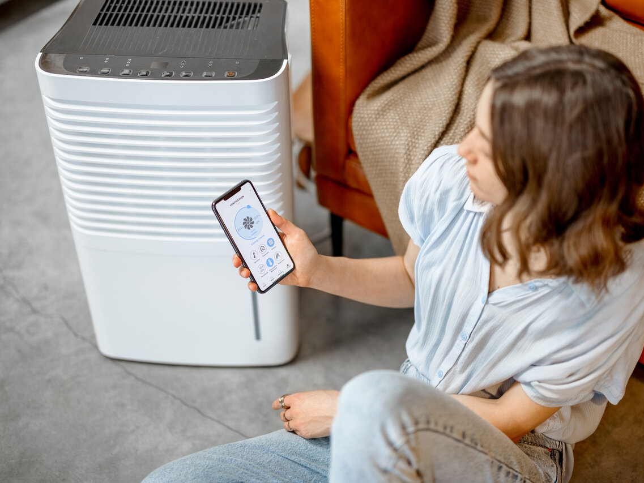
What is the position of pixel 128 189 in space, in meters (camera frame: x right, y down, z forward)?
(-0.31, -0.08, 1.01)

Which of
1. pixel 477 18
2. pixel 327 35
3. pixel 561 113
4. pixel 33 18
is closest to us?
pixel 561 113

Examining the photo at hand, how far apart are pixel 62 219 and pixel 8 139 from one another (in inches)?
17.2

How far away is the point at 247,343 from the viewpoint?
1266 mm

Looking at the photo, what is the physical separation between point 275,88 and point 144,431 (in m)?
0.72

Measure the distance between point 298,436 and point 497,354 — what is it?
296 mm

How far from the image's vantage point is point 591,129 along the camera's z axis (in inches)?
22.3

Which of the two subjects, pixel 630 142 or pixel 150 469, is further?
pixel 150 469

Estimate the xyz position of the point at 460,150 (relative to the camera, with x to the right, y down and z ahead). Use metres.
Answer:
(0.15, -0.10, 0.67)

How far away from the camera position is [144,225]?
3.49 ft

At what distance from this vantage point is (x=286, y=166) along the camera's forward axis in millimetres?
1025

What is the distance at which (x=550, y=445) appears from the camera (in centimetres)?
86

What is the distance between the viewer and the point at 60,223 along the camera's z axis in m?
1.66

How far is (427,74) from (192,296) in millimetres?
627

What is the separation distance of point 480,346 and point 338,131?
57 cm

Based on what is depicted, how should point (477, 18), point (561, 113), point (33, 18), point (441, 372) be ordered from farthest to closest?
point (33, 18) → point (477, 18) → point (441, 372) → point (561, 113)

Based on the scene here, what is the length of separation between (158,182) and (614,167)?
68 cm

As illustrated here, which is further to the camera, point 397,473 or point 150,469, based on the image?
point 150,469

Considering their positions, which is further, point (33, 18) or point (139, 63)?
point (33, 18)

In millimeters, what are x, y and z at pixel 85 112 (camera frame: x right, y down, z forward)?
(-348, -189, 923)

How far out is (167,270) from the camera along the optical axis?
1.14m

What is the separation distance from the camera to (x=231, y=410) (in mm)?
1247

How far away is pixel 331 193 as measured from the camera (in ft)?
4.43
